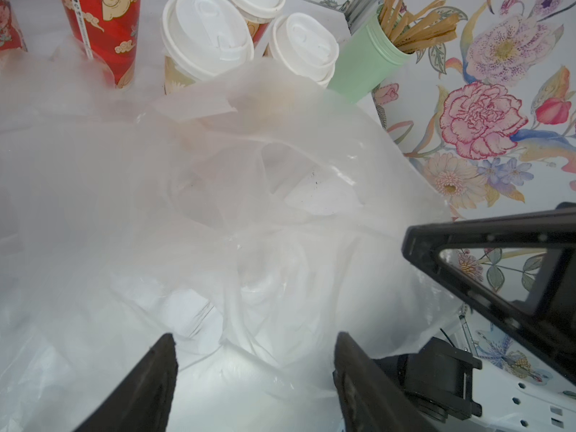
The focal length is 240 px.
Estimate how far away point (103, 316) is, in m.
0.280
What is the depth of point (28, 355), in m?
0.246
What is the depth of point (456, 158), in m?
0.545
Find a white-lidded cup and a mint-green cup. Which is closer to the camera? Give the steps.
White-lidded cup: pixel (304, 45), depth ≈ 27.0 cm
Mint-green cup: pixel (369, 59), depth ≈ 43.6 cm
Compare the depths: 27.0 < 43.6
Closer: white-lidded cup
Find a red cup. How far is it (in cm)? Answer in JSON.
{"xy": [105, 29], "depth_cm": 25.3}
